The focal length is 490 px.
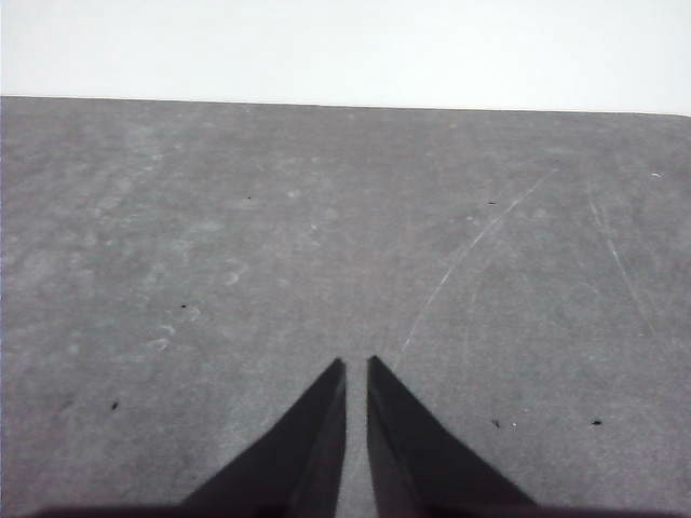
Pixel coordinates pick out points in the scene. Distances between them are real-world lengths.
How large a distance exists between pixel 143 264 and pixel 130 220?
0.235ft

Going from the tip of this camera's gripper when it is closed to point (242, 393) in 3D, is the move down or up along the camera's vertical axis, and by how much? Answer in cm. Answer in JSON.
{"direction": "down", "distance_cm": 4.3}

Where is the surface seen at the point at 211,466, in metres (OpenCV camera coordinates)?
(-0.066, 0.097, 0.226)

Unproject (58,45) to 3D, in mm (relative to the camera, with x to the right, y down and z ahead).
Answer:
(-387, -278, 639)

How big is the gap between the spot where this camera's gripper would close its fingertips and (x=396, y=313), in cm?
19.9

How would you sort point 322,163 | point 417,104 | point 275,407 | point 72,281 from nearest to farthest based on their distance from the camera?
1. point 275,407
2. point 72,281
3. point 322,163
4. point 417,104

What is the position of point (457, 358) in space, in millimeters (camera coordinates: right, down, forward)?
(61, 60, 287)

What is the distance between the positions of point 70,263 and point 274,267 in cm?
14.7

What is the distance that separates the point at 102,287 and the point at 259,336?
122 millimetres

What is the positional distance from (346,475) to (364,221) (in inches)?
9.26

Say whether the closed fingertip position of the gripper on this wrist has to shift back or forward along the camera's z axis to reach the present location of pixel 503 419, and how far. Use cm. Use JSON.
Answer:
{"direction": "forward", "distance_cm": 13.0}

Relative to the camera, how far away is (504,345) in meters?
0.298

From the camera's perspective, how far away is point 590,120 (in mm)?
674

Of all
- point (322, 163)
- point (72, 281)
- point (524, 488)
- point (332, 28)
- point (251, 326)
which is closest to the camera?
point (524, 488)

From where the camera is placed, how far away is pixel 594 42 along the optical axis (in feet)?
2.079

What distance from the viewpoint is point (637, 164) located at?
547 mm

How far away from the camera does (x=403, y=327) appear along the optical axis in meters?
0.309

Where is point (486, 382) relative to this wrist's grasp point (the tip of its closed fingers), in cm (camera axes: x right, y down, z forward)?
(7.3, 4.0, 15.0)

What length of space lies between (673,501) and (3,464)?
30.5 centimetres

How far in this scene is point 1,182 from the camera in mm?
460

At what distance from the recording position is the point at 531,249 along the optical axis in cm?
39.1

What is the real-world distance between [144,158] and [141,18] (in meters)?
0.230

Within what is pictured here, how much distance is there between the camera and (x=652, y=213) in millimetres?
452

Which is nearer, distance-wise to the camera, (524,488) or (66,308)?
(524,488)

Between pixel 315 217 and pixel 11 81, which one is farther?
pixel 11 81

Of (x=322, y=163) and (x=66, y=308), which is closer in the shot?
(x=66, y=308)

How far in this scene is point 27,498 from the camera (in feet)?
0.688
